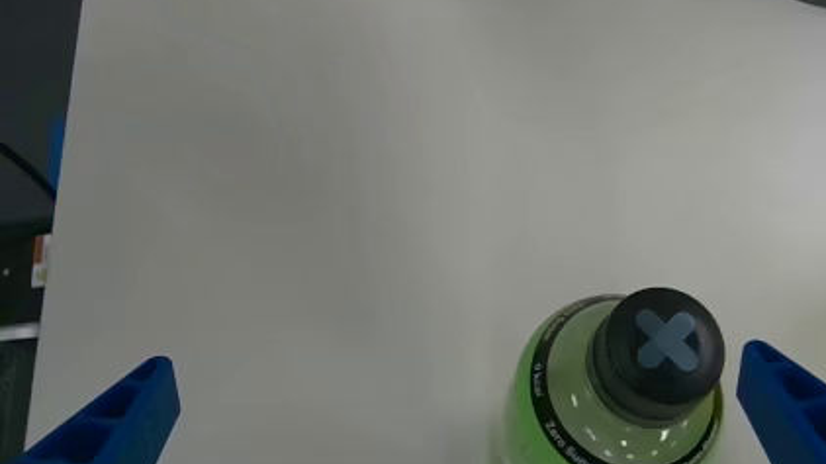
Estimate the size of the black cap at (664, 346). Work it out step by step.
Real size ≈ 3.4 cm
Edges: (607, 404), (704, 307)
Size in pixels = √((704 - 607)² + (404 - 307)²) = 137 px
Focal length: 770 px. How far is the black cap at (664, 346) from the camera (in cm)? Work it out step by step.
Depth = focal length · real size / size in pixels = 770 · 3.4 / 137 = 19.1 cm
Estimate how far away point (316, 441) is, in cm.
36.4
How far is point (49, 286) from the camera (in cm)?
39.4
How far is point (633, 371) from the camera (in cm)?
18.2
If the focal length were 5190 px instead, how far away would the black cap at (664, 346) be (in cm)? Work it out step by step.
Depth = focal length · real size / size in pixels = 5190 · 3.4 / 137 = 128.8 cm
